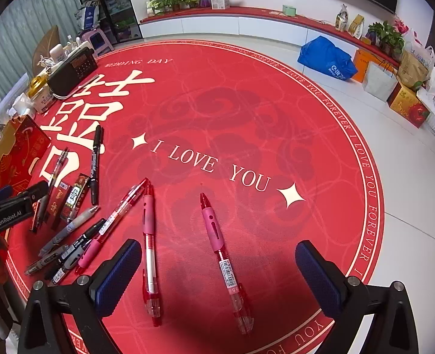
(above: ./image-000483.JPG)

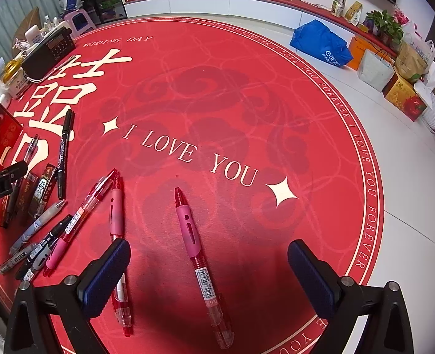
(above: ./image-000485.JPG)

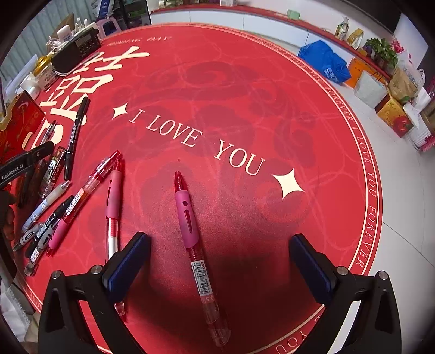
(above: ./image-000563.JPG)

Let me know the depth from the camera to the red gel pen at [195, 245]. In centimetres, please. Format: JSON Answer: {"estimate_cm": 10.3}
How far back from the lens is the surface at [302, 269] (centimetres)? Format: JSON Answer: {"estimate_cm": 8.4}
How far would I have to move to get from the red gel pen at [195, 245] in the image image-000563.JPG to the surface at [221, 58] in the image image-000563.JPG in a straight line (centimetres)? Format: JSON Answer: {"estimate_cm": 24.3}
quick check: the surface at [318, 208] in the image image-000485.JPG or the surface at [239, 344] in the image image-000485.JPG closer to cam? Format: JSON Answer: {"estimate": "surface at [239, 344] in the image image-000485.JPG"}
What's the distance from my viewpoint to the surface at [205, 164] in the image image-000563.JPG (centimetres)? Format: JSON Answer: {"estimate_cm": 13.3}
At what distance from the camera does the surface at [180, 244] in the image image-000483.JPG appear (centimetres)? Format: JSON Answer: {"estimate_cm": 16.0}
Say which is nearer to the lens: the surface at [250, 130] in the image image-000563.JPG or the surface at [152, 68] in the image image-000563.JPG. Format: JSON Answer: {"estimate": "surface at [250, 130] in the image image-000563.JPG"}
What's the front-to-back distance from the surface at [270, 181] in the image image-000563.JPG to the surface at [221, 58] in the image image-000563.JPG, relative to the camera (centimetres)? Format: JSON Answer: {"estimate_cm": 6.5}
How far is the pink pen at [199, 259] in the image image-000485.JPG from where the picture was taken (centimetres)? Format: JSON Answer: {"estimate_cm": 12.6}
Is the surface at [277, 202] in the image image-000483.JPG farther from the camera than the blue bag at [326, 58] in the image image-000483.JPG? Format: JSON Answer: {"estimate": false}
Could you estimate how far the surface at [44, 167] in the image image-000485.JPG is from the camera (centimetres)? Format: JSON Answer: {"estimate_cm": 16.9}
